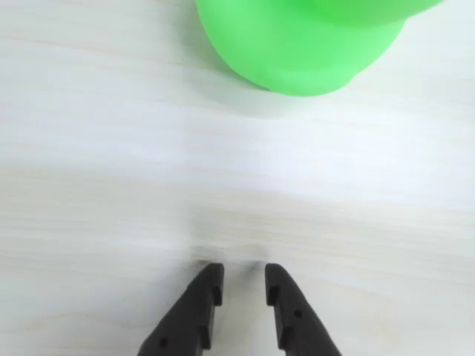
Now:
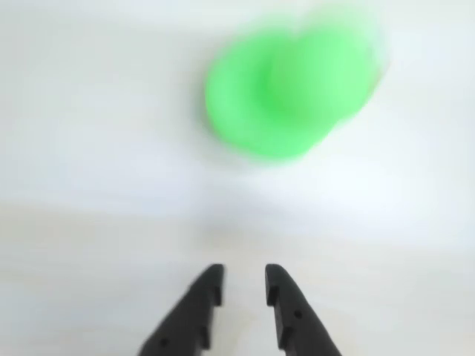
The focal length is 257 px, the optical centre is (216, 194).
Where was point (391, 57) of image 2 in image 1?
out of view
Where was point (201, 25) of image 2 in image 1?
out of view
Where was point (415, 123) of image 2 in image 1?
out of view
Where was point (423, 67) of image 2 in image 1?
out of view
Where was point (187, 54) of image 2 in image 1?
out of view
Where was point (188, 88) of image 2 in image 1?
out of view
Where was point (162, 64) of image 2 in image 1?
out of view
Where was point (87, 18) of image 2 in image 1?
out of view
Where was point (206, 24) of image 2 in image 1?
out of view
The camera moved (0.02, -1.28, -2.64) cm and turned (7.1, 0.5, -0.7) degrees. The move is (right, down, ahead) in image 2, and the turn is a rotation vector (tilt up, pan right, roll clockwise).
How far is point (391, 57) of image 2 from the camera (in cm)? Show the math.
Same point in image 1: out of view, so can't triangulate
Estimated depth ≈ 17.1 cm
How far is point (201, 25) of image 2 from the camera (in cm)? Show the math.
Same point in image 1: out of view, so can't triangulate
Estimated depth ≈ 16.8 cm
